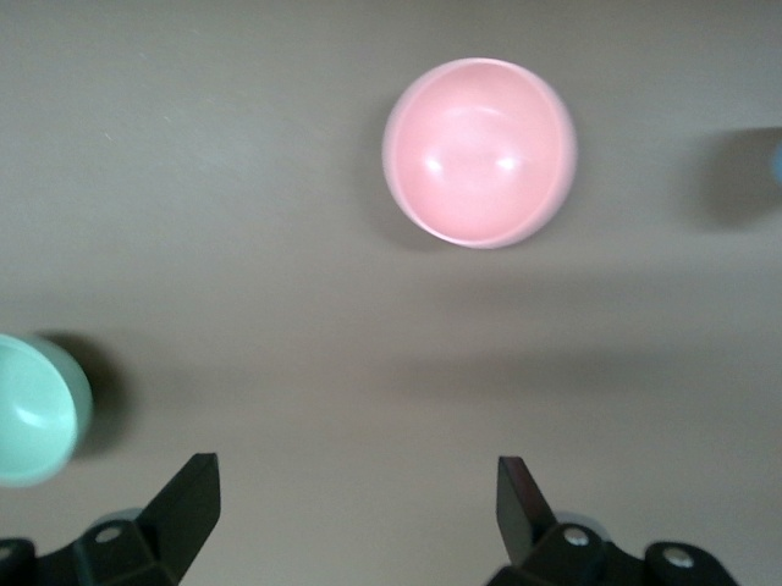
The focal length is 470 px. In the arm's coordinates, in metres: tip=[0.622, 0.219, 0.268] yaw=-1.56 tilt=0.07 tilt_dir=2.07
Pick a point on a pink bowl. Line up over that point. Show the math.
Pink bowl: at (479, 143)
Spot straight below the gripper: (397, 316)
Offset right in the image ≈ 0.071 m
Offset up in the image ≈ 0.147 m
Image right, in the arm's axes = (cos(yaw), sin(yaw)) = (cos(-1.56), sin(-1.56)) = (0.011, -1.000)
Image up, in the arm's axes = (-sin(yaw), cos(yaw)) = (1.000, 0.011)
Move = offset right * image right + offset up * image up = 0.071 * (0.011, -1.000) + 0.147 * (1.000, 0.011) = (0.148, -0.069) m
Goal = tip + move = (0.622, 0.219) + (0.148, -0.069) = (0.770, 0.150) m
Distance to move = sqrt(0.148^2 + (-0.069)^2) = 0.163 m
Lined up before the move (within 0.02 m)? 0.163 >= 0.02, so no
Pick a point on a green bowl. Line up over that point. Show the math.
Green bowl: at (44, 387)
Spot straight below the gripper: (397, 316)
Offset right in the image ≈ -0.336 m
Offset up in the image ≈ -0.064 m
Image right, in the arm's axes = (cos(yaw), sin(yaw)) = (cos(-1.56), sin(-1.56)) = (0.011, -1.000)
Image up, in the arm's axes = (-sin(yaw), cos(yaw)) = (1.000, 0.011)
Move = offset right * image right + offset up * image up = -0.336 * (0.011, -1.000) + (-0.064) * (1.000, 0.011) = (-0.068, 0.335) m
Goal = tip + move = (0.622, 0.219) + (-0.068, 0.335) = (0.554, 0.554) m
Distance to move = sqrt((-0.068)^2 + 0.335^2) = 0.342 m
Lined up before the move (within 0.02 m)? 0.342 >= 0.02, so no
